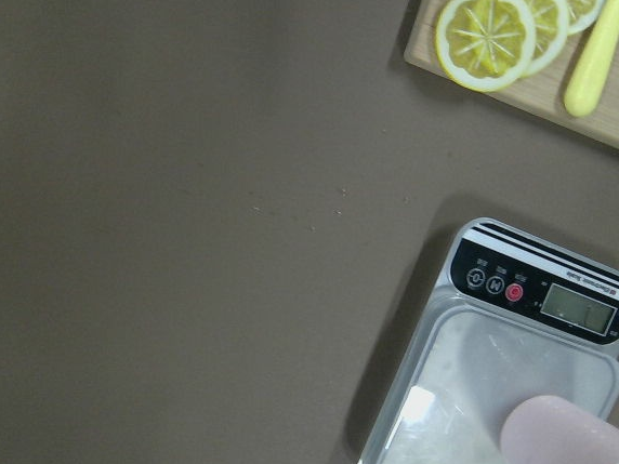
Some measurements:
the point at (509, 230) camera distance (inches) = 12.4
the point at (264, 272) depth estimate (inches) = 12.8
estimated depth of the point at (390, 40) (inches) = 12.0
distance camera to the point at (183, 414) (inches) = 13.3
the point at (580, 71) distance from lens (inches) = 11.7
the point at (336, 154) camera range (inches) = 12.4
